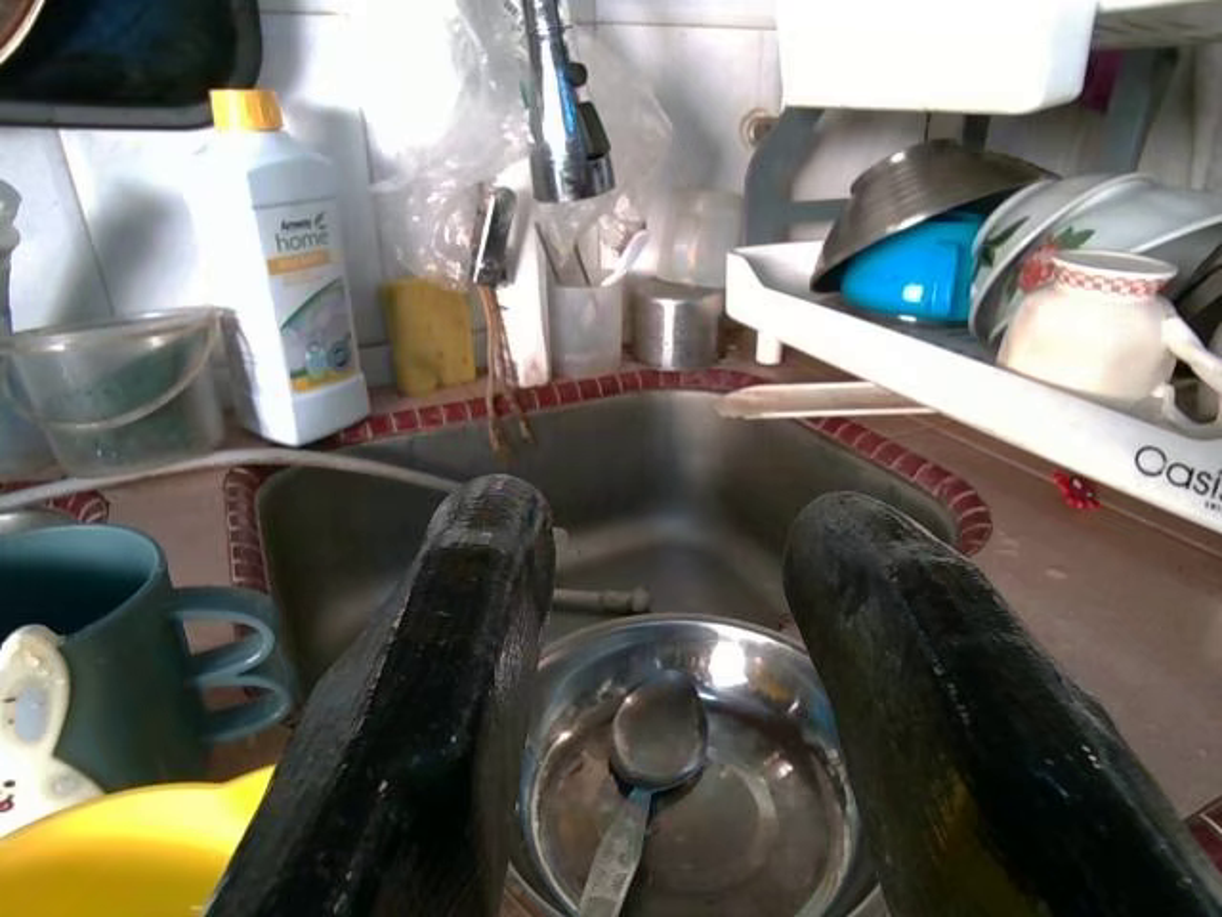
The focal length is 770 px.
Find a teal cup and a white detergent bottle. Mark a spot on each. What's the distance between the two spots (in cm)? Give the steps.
Teal cup: at (138, 726), depth ~ 22.4 cm
White detergent bottle: at (264, 190), depth ~ 47.7 cm
Difference across the image ~ 26.0 cm
Depth difference = 47.7 - 22.4 = 25.3 cm
Straight-line distance = sqrt(difference across the image**2 + depth difference**2) = sqrt(26.0**2 + 25.3**2) = 36.3 cm
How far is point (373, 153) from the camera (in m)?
0.592
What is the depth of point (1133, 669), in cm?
33.8
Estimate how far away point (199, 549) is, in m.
0.426
